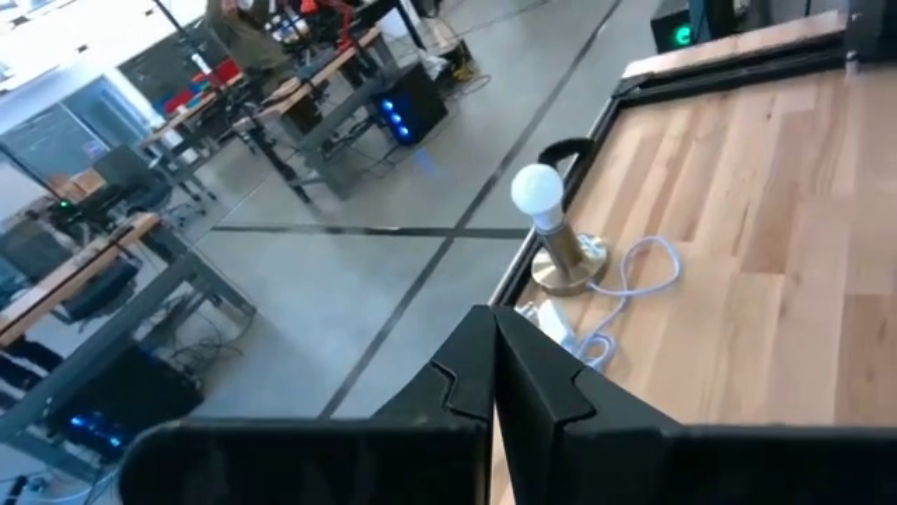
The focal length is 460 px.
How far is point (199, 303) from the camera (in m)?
2.953
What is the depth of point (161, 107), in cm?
487.2
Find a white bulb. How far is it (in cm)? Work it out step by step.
Pixel: (537, 187)
Edge pixels: (537, 164), (537, 229)
Size in the image = 229 − 164 = 65 px
Physical size ≈ 7.5 cm
Depth = focal length × physical size / size in the image = 460 × 7.5 / 65 = 53.1 cm
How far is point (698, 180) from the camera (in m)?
0.591
